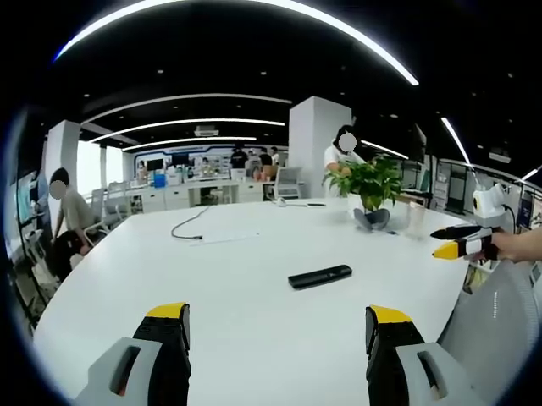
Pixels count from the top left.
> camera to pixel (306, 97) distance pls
About 2971 mm
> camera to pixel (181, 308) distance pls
About 86 mm
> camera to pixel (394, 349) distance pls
About 51 mm
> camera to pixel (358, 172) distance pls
About 745 mm
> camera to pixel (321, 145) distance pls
About 3008 mm
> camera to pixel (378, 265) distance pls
About 417 mm
